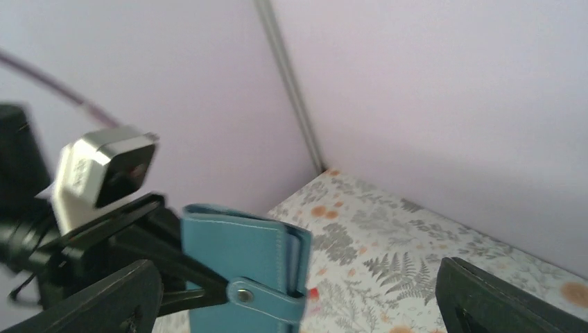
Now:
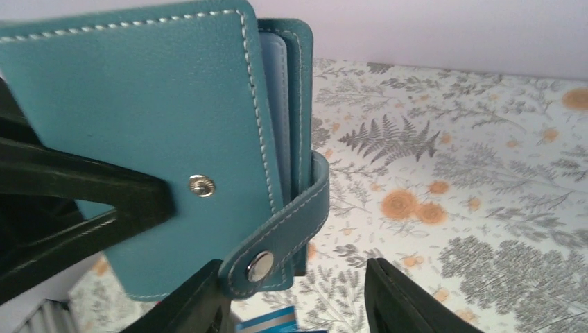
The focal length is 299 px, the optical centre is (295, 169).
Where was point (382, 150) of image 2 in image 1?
[397, 284]
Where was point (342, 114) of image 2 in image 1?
[371, 239]
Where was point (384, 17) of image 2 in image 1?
[420, 173]
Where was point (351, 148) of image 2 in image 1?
[371, 273]
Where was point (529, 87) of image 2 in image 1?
[533, 267]
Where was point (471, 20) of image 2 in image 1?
[488, 199]
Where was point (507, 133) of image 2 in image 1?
hidden
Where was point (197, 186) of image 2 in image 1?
out of view
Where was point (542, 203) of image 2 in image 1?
out of view
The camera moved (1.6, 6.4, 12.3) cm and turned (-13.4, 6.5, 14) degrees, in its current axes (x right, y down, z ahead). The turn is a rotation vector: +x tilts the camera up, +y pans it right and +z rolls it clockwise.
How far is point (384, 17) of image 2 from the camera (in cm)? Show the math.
Same point in image 1: (420, 173)
Lens distortion: small
Corrected for the turn = (420, 173) rotated by (13.4, -6.5, -14) degrees = (374, 77)
Disparity in y = 77 - 17 = 60 px
Pixels from centre = 77 - 169 = -92 px
Depth = (focal length · move down - pixels from centre · move ahead) / disparity = (299 · 6.4 - (-92) · 12.3) / 60 = (1913.6 - (-1131.6)) / 60 = 3045.2 / 60 = 50.8 cm
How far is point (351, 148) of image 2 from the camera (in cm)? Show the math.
Same point in image 1: (371, 273)
Lens distortion: small
Corrected for the turn = (371, 273) rotated by (13.4, -6.5, -14) degrees = (346, 183)
Disparity in y = 183 - 148 = 35 px
Pixels from centre = 183 - 169 = 14 px
Depth = (focal length · move down - pixels from centre · move ahead) / disparity = (299 · 6.4 - 14 · 12.3) / 35 = (1913.6 - 172.2) / 35 = 1741.4 / 35 = 49.8 cm
